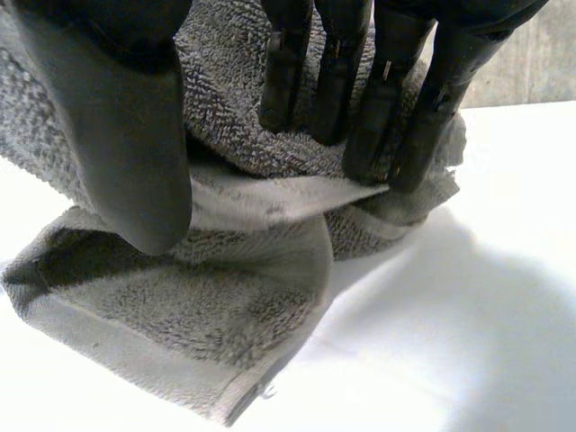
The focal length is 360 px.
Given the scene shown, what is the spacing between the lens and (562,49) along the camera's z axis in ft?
1.52

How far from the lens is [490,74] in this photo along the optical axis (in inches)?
20.84

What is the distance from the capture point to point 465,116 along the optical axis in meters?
0.51

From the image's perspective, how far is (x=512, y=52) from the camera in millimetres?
501

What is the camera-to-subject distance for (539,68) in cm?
48.8

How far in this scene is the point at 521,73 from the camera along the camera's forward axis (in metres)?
0.50

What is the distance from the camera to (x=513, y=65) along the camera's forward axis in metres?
0.51
